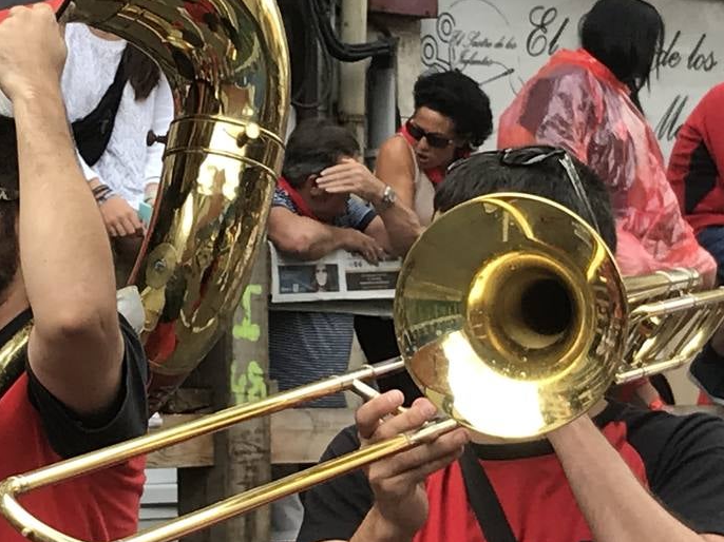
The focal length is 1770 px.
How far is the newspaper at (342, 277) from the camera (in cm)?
540.6
